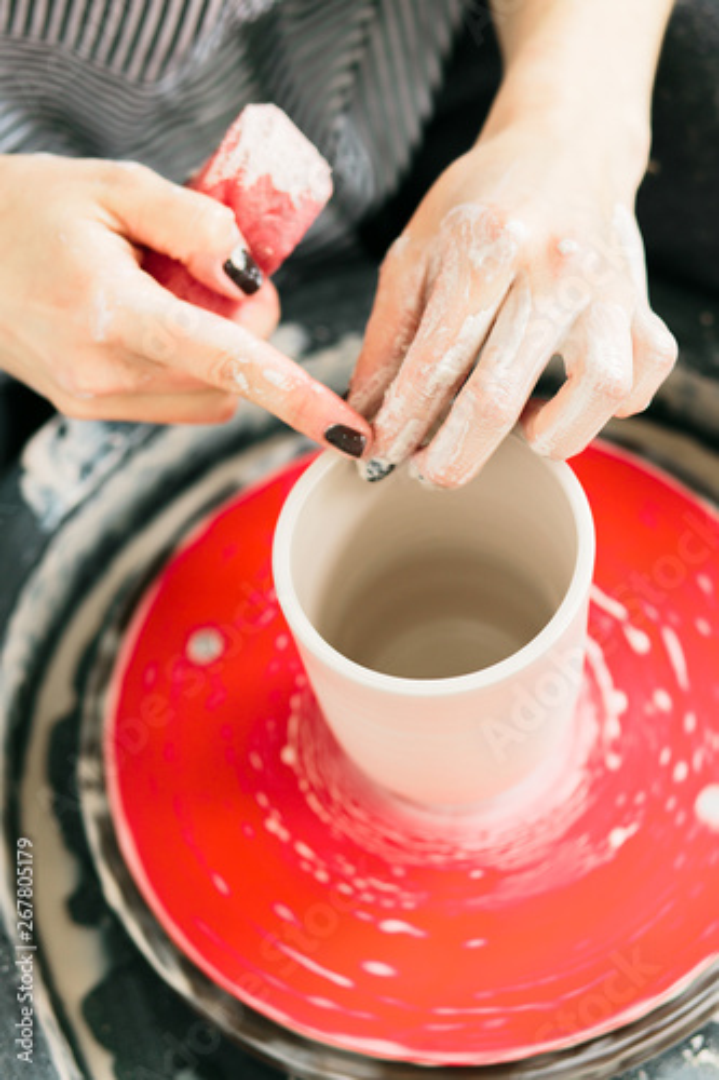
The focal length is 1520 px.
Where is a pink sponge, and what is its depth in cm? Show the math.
Location: (255, 197)
Edges: (193, 303), (296, 128)
Size in the image = √((296 − 193)² + (303 − 128)²) = 203 px
Real size ≈ 6.4 cm
Depth = focal length × real size ÷ size in the image = 1520 × 6.4 ÷ 203 = 47.9 cm
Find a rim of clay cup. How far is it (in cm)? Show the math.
Location: (432, 683)
Edges: (277, 597), (588, 588)
Size in the image = √((588 − 277)² + (597 − 588)²) = 311 px
Real size ≈ 8.7 cm
Depth = focal length × real size ÷ size in the image = 1520 × 8.7 ÷ 311 = 42.5 cm
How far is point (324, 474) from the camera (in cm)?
45.4
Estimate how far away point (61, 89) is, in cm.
55.9
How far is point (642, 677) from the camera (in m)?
0.505
